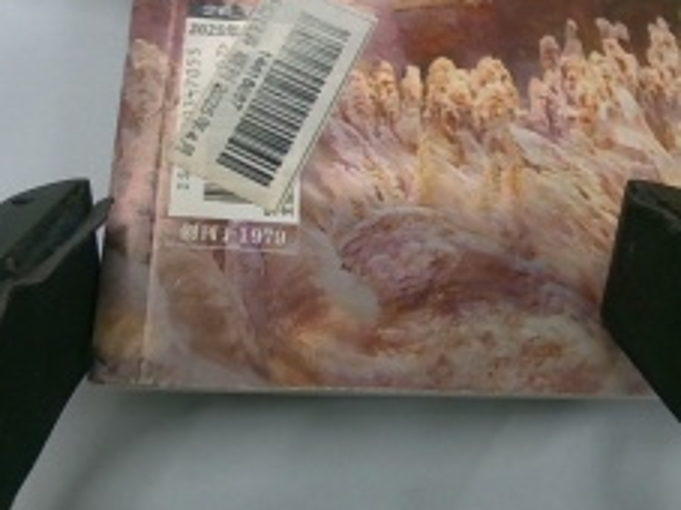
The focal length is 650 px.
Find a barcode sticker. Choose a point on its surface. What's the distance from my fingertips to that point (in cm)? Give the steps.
Where the fingertips would meet: pixel (373, 264), depth ~ 11.2 cm
Barcode sticker: pixel (250, 130), depth ~ 10.0 cm
Forward = object depth - fingertip depth = 10.0 - 11.2 = -1.2 cm
Right of the fingertips ~ -2.0 cm
Down from the fingertips ~ -2.1 cm
Distance = sqrt(forward**2 + right**2 + down**2) = sqrt((-1.2)**2 + (-2.0)**2 + (-2.1)**2) = 3.1 cm
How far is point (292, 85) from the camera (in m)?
0.103
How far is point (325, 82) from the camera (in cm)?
10.3
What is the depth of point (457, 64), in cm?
10.5
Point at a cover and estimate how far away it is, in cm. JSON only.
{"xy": [670, 25], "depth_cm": 11.0}
